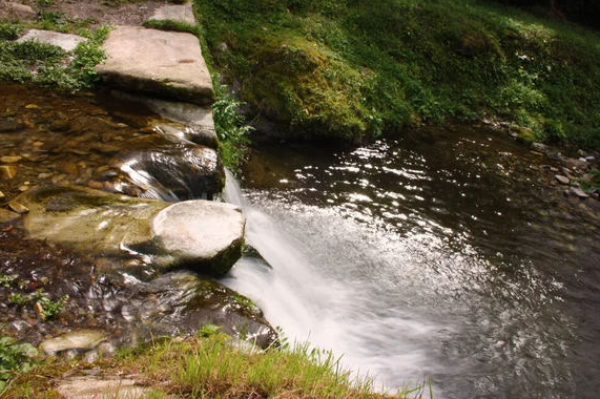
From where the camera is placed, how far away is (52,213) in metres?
3.80

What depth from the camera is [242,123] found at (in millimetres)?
8121

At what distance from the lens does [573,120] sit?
11.9m

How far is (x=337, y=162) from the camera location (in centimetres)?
793

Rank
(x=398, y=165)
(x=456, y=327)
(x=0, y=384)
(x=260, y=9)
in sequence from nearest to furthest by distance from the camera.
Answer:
(x=0, y=384), (x=456, y=327), (x=398, y=165), (x=260, y=9)

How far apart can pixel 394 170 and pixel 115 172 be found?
502cm

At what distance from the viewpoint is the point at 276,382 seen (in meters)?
2.24

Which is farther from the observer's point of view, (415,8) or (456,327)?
(415,8)

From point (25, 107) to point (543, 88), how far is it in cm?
1292

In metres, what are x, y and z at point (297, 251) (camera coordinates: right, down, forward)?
(-0.03, 0.67, 5.55)

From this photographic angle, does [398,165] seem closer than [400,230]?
No

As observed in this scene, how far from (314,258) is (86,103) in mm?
3655

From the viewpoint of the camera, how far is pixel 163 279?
3455 millimetres

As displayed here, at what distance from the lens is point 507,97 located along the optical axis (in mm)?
11935

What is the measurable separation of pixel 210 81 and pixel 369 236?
3257 mm

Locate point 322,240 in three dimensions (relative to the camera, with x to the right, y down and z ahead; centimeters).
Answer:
(30, 56, 580)

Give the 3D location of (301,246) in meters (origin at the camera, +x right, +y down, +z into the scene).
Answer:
(0.01, 0.61, 5.65)

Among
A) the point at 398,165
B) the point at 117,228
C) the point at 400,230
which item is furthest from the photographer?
the point at 398,165

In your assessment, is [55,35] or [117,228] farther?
[55,35]

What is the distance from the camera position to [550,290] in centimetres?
555

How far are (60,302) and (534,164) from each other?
9424 millimetres

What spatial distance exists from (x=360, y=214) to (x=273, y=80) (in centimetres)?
358

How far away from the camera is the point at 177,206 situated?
409 centimetres
